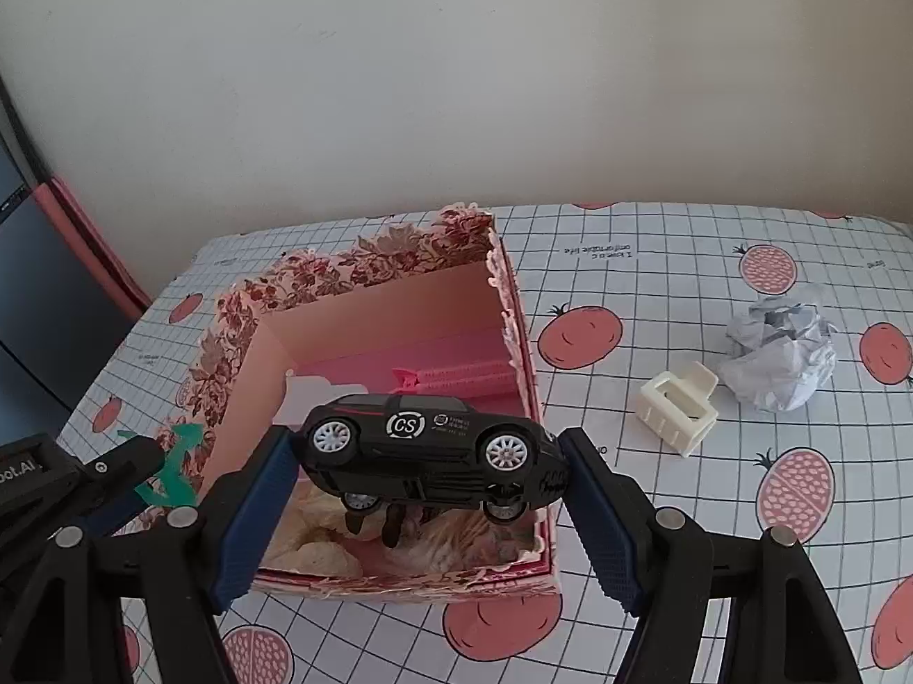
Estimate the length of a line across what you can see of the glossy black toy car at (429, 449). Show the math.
Actual size ≈ 2.7 cm
Edge pixels: (426, 395), (433, 507)
Apparent size = √((433 − 426)² + (507 − 395)²) = 112 px
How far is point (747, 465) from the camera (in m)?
0.20
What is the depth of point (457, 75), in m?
0.44
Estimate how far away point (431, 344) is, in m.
0.36
